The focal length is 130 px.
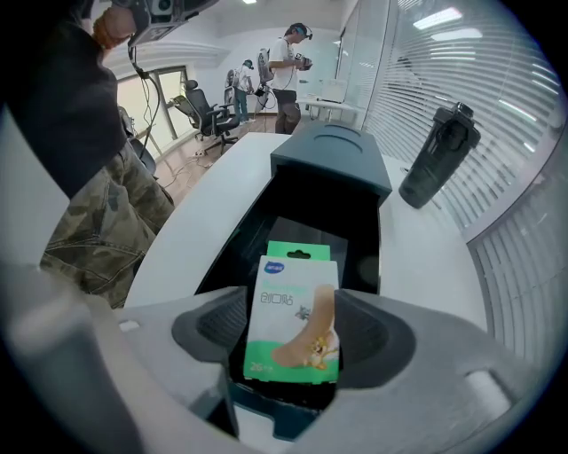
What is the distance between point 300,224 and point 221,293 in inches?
5.38

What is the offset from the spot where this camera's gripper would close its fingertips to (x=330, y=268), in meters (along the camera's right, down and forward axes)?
(0.047, -0.013, 0.006)

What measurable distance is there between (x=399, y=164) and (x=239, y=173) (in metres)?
0.459

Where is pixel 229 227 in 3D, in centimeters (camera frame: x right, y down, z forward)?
(-7.6, 0.5, 17.2)

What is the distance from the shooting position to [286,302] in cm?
9.6

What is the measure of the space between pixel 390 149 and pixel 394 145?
0.120 feet

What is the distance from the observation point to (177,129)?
240.8cm

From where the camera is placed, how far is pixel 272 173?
0.169 metres

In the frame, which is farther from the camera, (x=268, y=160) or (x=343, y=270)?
(x=268, y=160)

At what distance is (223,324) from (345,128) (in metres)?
0.378

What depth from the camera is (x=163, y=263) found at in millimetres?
135

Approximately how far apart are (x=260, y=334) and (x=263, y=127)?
146.03 inches

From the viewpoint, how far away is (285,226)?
188 millimetres

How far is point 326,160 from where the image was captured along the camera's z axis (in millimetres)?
149

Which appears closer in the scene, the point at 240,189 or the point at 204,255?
the point at 204,255

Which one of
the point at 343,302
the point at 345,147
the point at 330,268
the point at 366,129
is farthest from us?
the point at 366,129

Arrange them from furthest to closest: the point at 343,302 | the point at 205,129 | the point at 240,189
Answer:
the point at 205,129, the point at 240,189, the point at 343,302

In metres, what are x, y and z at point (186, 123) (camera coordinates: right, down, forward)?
(-2.607, -2.646, 2.548)

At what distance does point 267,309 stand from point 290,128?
2215mm

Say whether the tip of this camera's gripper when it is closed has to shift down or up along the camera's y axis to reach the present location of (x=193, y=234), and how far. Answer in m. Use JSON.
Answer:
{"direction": "up", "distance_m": 0.038}

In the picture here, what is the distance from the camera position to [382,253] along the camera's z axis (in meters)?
0.155

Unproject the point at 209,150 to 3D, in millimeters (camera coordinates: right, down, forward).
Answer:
(-1396, -1341, 2062)

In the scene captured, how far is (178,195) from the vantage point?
54.72 inches

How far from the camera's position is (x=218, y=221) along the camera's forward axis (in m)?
0.177

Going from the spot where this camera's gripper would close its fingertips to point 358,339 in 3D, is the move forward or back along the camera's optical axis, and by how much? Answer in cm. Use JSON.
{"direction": "back", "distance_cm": 5.1}

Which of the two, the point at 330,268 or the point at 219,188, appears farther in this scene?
the point at 219,188

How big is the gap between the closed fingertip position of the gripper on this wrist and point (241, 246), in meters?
0.054
